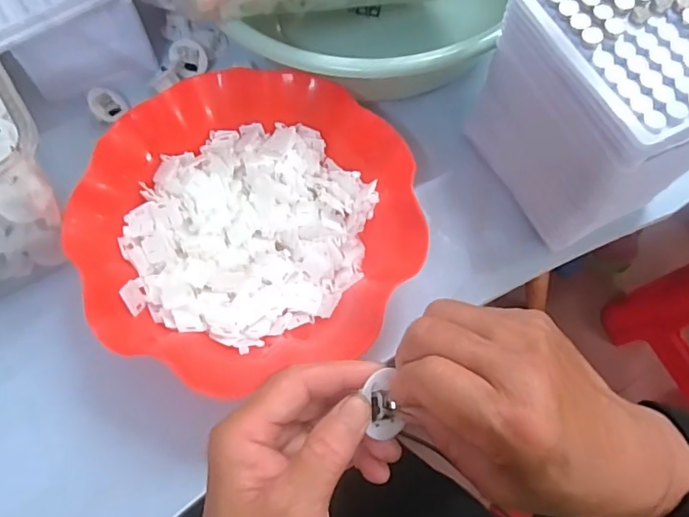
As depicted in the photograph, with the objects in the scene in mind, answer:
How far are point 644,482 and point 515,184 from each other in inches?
9.63

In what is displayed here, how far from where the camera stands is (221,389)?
0.316 metres

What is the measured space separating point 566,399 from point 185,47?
41.3cm

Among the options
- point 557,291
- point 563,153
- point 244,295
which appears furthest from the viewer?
point 557,291

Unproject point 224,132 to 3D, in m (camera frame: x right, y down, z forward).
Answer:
(-0.091, -0.096, 0.412)

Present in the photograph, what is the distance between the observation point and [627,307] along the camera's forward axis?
105.1 centimetres

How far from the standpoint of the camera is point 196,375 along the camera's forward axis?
0.318m

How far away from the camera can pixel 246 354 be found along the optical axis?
0.349m

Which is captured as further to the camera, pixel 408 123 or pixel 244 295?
pixel 408 123

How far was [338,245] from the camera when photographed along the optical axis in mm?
395

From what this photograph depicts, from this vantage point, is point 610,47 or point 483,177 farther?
point 483,177

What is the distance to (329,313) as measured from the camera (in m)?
0.373

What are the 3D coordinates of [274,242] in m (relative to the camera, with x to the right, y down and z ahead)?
(-0.051, -0.012, 0.395)

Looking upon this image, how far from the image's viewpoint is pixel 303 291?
389 millimetres

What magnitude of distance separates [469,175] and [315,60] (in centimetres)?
15.3

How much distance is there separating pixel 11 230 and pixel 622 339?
1.049m

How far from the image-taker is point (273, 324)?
0.377 meters

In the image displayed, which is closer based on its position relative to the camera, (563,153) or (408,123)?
(563,153)

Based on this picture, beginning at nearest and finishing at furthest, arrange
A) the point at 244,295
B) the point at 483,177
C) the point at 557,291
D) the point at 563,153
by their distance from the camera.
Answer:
the point at 563,153, the point at 244,295, the point at 483,177, the point at 557,291

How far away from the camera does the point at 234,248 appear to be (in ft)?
1.269

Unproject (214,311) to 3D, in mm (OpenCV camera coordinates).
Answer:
(-88, 36, 364)

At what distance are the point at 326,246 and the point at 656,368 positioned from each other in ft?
3.007

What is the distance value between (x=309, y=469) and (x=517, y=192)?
0.912 feet
